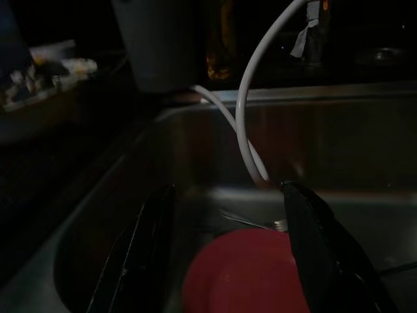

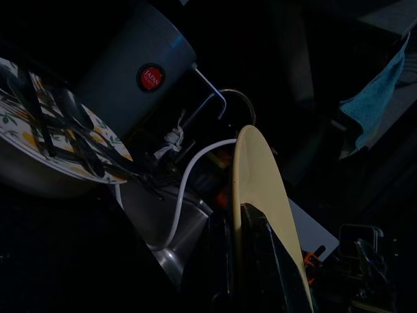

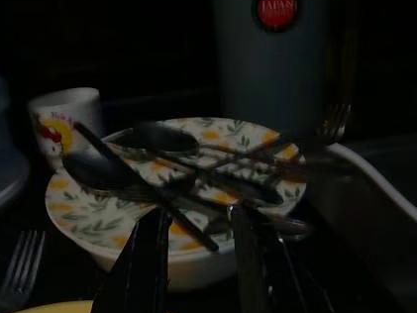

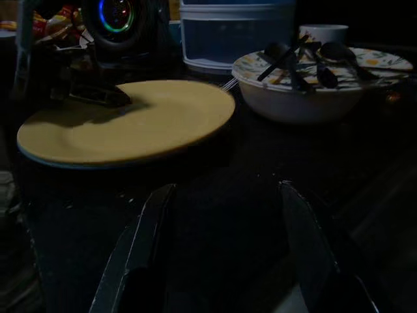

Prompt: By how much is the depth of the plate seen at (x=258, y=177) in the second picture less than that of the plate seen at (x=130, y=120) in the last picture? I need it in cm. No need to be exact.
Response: 8 cm

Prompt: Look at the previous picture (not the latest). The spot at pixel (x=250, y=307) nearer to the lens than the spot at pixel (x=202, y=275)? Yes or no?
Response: yes

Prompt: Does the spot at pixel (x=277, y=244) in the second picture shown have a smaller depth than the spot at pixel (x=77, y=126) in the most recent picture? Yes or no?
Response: yes

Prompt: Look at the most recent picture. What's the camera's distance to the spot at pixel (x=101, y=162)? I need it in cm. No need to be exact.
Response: ~20 cm

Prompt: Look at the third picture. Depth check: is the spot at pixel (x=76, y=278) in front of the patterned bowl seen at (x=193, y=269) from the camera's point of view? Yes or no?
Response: no

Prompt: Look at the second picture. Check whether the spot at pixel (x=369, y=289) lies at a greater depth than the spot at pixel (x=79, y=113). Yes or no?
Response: no

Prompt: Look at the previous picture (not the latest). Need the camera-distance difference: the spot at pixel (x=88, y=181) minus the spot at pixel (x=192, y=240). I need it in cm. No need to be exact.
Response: ~7 cm

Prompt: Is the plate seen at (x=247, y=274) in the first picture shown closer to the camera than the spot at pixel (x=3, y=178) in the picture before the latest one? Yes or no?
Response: yes

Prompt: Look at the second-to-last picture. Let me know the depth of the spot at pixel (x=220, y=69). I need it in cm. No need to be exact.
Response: ~44 cm

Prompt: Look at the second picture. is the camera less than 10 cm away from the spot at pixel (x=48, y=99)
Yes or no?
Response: no

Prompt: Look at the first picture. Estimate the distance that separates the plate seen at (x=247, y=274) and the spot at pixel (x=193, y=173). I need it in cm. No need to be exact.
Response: ~19 cm

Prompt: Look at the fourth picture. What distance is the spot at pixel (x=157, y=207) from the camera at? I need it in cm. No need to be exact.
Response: ~8 cm

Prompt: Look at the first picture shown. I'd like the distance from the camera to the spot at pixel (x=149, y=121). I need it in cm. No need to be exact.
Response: ~41 cm

